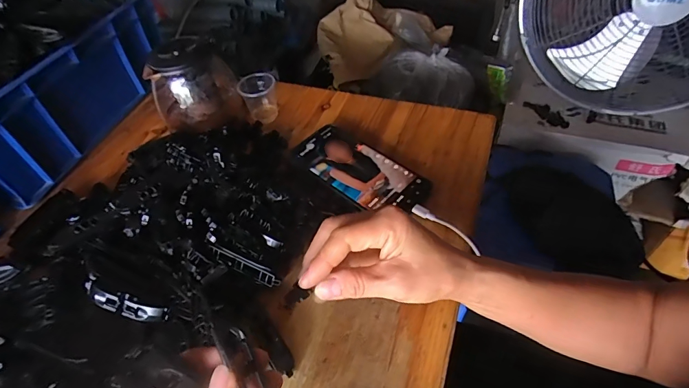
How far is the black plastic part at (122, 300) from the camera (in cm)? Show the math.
Opposite edges: (84, 285), (167, 318)
True size across the view ≈ 8.0 cm
Size in pixels = √((167 - 84)² + (318 - 285)²) = 89 px
Focal length ≈ 390 px
Depth = focal length · true size / size in pixels = 390 · 8.0 / 89 = 35.1 cm
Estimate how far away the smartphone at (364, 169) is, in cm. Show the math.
Opposite edges: (303, 140), (416, 205)
True size across the view ≈ 15.1 cm
Size in pixels = √((416 - 303)² + (205 - 140)²) = 130 px
Depth = focal length · true size / size in pixels = 390 · 15.1 / 130 = 45.3 cm
